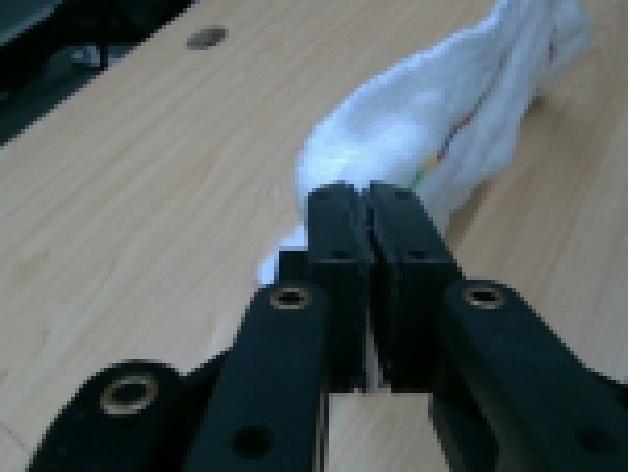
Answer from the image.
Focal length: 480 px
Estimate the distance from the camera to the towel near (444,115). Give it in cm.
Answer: Around 16.5 cm.
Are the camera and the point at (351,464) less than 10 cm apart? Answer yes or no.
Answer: No.
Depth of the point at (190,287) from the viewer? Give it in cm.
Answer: Around 32.0 cm.
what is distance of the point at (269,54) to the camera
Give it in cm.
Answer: Around 49.9 cm.
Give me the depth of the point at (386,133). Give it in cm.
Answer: Around 15.2 cm.
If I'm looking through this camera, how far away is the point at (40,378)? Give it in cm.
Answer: Around 29.8 cm.
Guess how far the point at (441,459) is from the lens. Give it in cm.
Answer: Around 22.0 cm.
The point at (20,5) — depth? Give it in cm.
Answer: Around 185.7 cm.
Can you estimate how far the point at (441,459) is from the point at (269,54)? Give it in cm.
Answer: Around 41.8 cm.
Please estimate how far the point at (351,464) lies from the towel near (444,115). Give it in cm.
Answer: Around 16.6 cm.
